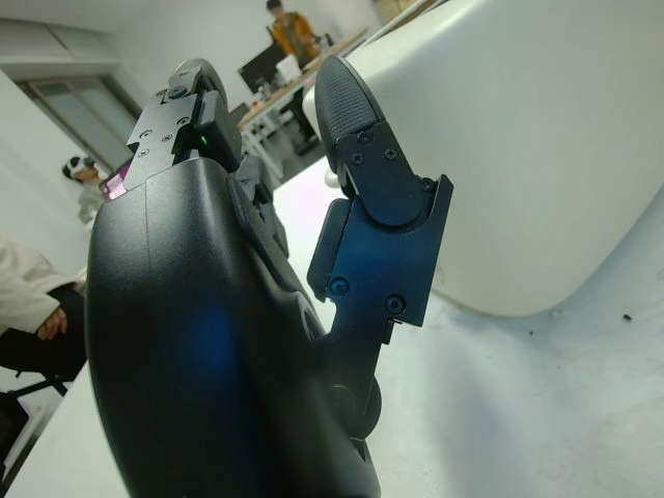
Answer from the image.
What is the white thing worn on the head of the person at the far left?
A VR headset
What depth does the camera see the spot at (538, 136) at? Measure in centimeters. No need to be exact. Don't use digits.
Eleven centimetres.
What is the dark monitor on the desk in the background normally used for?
It is used to display images and text from a computer.
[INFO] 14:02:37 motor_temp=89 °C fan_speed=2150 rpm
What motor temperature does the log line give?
89 °C
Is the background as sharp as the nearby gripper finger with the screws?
No, the background is softer and blurrier than that finger.
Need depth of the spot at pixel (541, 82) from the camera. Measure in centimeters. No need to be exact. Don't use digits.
Ten centimetres.
